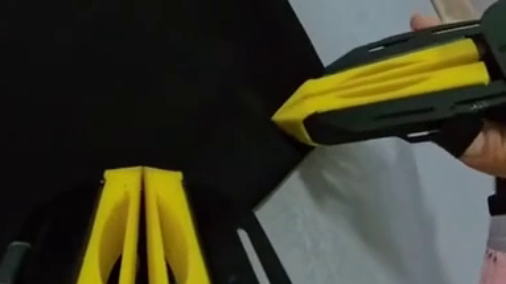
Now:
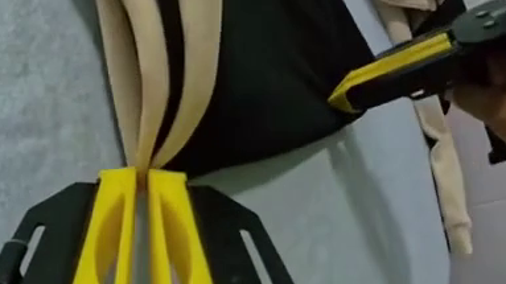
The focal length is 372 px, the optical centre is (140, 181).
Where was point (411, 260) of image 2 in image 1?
[443, 231]
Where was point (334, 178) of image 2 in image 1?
[317, 230]
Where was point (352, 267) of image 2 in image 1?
out of view
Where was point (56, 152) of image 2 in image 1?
out of view
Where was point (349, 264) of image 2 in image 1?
out of view
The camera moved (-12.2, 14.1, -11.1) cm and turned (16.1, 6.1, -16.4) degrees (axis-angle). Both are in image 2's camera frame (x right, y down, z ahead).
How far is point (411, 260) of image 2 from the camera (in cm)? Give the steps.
Same point in image 1: (443, 231)
Lens distortion: too large to triangulate
Depth by eye ≈ 46.8 cm
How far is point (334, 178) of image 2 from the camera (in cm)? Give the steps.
Same point in image 1: (317, 230)
Lens distortion: too large to triangulate
Depth by eye ≈ 35.5 cm
